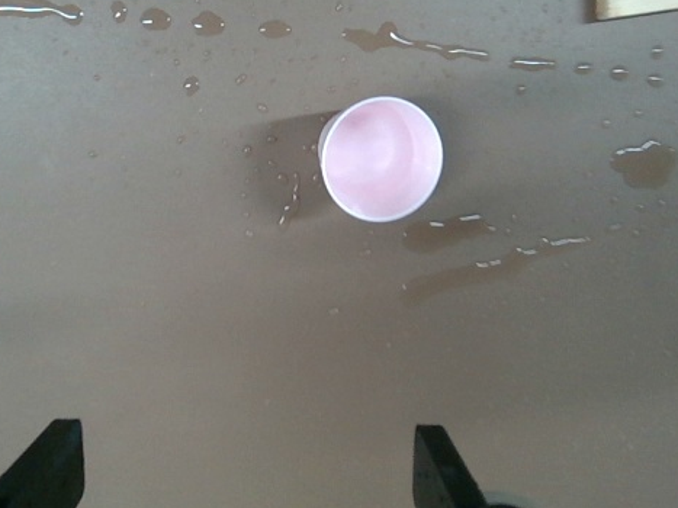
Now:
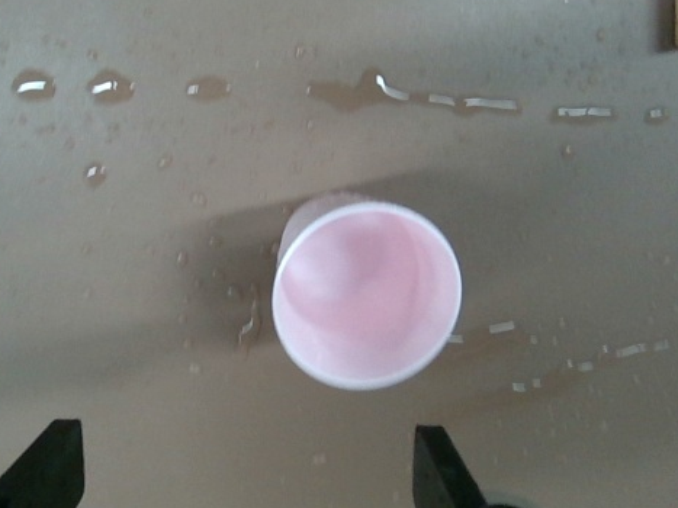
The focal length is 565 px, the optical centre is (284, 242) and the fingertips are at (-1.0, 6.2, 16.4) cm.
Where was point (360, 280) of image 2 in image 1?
[373, 161]
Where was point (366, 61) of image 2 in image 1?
[384, 17]
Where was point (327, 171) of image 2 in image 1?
[353, 93]
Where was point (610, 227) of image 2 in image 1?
[549, 147]
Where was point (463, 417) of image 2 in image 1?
[439, 285]
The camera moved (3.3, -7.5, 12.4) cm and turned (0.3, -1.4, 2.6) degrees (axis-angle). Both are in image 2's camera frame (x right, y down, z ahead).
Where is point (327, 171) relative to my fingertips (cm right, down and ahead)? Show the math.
Same point in image 1: (353, 93)
Lens distortion: small
Without the rotation = (353, 93) rotated by (-0.3, 1.4, -2.6) degrees = (360, 92)
Disparity in y = 92 − 171 = -79 px
Pixels from centre = 92 − 242 = -150 px
Depth = (focal length × move down − pixels from centre × move ahead) ÷ disparity = (565 × (-7.5) − (-150) × 12.4) ÷ (-79) = (-4237.5 − (-1860)) ÷ (-79) = -2377.5 ÷ (-79) = 30.1 cm
Right of the camera = (x − centre x) × depth ÷ focal length = (327 − 284) × 30.1 ÷ 565 = 2.3 cm
Down from the camera = (y − centre y) × depth ÷ focal length = (171 − 242) × 30.1 ÷ 565 = -3.8 cm
Offset = (right, down, depth) − fingertips = (2.3, -3.8, 30.1) − (-1.0, 6.2, 16.4) = (3.3, -10.0, 13.7) cm
Between the fingers? no
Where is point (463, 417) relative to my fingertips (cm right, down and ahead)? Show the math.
Same point in image 1: (439, 285)
Lens distortion: small
Without the rotation = (439, 285) rotated by (-0.3, 1.4, -2.6) degrees = (456, 281)
Disparity in y = 281 − 417 = -136 px
Pixels from centre = 281 − 242 = 39 px
Depth = (focal length × move down − pixels from centre × move ahead) ÷ disparity = (565 × (-7.5) − 39 × 12.4) ÷ (-136) = (-4237.5 − 483.6) ÷ (-136) = -4721.1 ÷ (-136) = 34.7 cm
Right of the camera = (x − centre x) × depth ÷ focal length = (463 − 284) × 34.7 ÷ 565 = 11.0 cm
Down from the camera = (y − centre y) × depth ÷ focal length = (417 − 242) × 34.7 ÷ 565 = 10.7 cm
Offset = (right, down, depth) − fingertips = (11.0, 10.7, 34.7) − (-1.0, 6.2, 16.4) = (12.0, 4.5, 18.3) cm
Between the fingers? no
